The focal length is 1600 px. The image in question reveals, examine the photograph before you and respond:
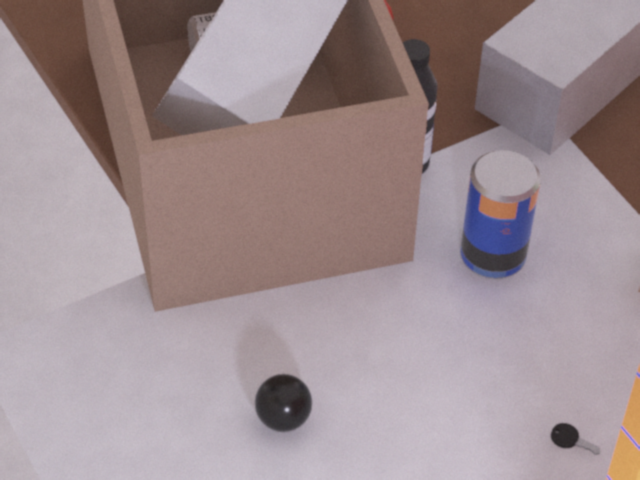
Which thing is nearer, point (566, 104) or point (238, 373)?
point (238, 373)

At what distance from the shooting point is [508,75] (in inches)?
64.99

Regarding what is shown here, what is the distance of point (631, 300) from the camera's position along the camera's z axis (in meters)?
1.557

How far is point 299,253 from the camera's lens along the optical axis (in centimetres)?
152.8

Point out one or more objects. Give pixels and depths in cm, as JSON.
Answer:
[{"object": "can", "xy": [499, 214], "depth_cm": 149.3}, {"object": "key", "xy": [571, 438], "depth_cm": 144.9}]

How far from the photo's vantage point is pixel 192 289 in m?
1.527

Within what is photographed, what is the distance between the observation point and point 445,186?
165.0 centimetres

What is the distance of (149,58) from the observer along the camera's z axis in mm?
1761

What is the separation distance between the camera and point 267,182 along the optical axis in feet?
4.723

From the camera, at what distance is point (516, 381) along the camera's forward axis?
1.493 meters

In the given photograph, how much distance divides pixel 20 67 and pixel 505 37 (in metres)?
1.379

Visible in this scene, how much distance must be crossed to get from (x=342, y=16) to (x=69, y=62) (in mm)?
329

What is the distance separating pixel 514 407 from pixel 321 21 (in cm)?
40.0

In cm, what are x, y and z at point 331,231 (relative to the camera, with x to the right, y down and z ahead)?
(1.1, -0.8, 151.6)

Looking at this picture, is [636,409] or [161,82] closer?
[636,409]

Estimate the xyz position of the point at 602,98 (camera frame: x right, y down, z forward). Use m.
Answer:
(0.302, -0.151, 1.709)

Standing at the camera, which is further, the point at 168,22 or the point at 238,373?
the point at 168,22

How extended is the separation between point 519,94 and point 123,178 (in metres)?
0.417
